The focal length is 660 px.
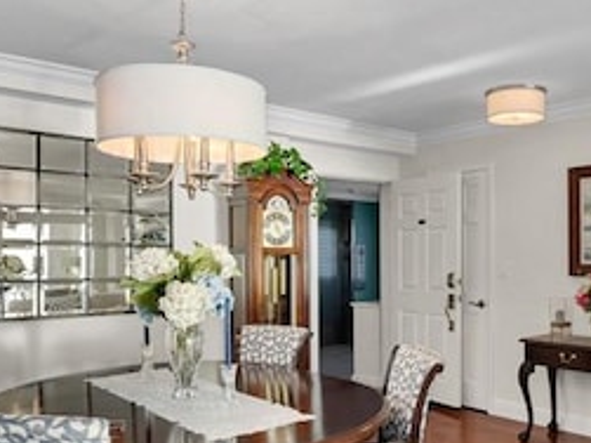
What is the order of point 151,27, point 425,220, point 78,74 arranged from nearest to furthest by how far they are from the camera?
point 151,27 < point 78,74 < point 425,220

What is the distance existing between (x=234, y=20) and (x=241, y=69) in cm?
77

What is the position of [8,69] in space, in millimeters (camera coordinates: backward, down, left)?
(-3871, -785, 1474)

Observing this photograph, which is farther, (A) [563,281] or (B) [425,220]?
(B) [425,220]

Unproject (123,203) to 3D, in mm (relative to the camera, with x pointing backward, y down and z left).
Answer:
(-4390, -92, 1032)

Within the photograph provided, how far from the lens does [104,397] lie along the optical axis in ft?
8.75

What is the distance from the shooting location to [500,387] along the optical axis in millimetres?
4977

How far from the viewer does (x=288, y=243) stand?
462cm

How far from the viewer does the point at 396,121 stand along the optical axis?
5236mm

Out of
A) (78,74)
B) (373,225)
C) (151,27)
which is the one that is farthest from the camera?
(373,225)

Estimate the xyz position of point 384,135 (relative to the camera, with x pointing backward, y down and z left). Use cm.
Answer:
(-556, -71, -79)

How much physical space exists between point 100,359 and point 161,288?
186cm

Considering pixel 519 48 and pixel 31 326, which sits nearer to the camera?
pixel 519 48

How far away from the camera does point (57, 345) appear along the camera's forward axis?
4.13 meters

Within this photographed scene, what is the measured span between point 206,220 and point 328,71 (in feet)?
4.50

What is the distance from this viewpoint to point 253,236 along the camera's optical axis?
4.47 m

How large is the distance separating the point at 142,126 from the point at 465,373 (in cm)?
390

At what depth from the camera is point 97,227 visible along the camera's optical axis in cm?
430

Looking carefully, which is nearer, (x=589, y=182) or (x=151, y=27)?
(x=151, y=27)

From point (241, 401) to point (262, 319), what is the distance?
1.99 m

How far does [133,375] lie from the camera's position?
10.1 ft

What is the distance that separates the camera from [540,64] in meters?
3.65

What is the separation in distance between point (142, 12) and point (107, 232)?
1.62 meters
